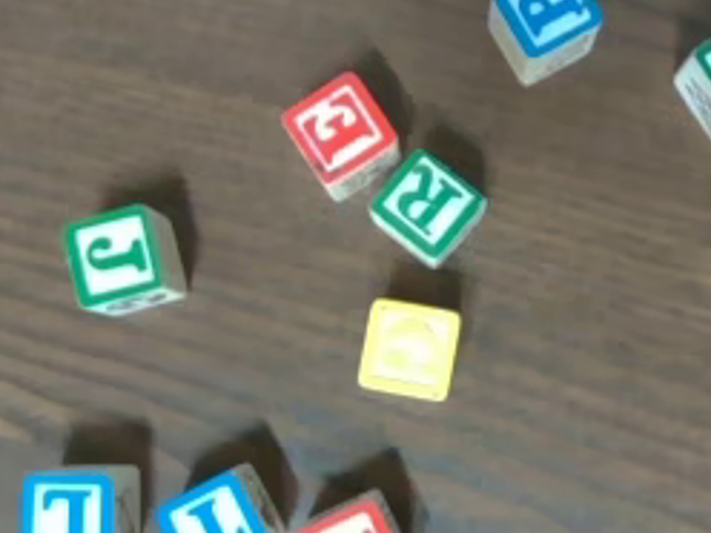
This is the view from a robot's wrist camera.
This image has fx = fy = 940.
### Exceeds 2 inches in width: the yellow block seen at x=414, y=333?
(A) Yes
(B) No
B

